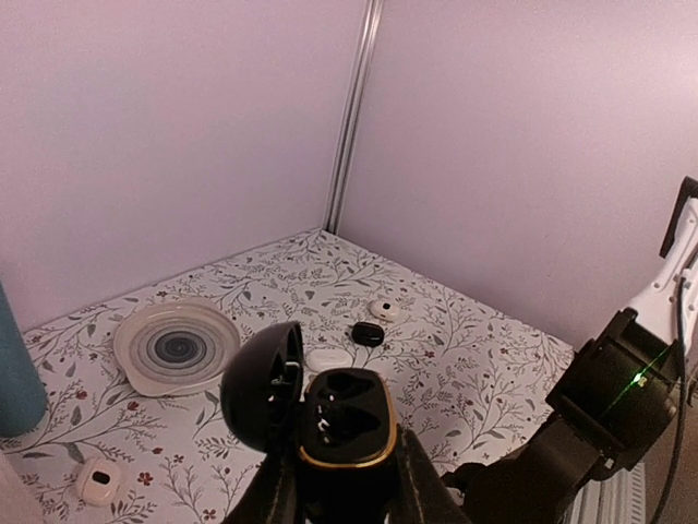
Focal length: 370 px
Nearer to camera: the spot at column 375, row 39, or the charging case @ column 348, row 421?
The charging case @ column 348, row 421.
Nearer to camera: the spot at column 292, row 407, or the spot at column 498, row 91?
The spot at column 292, row 407.
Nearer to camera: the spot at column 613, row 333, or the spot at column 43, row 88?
The spot at column 613, row 333.
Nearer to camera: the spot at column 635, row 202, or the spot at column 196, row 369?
The spot at column 196, row 369.
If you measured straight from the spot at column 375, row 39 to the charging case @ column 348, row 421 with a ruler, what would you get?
Approx. 942 mm.
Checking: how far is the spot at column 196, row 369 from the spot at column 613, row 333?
Approx. 466 mm.
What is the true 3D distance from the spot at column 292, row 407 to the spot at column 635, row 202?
Approx. 798 mm.
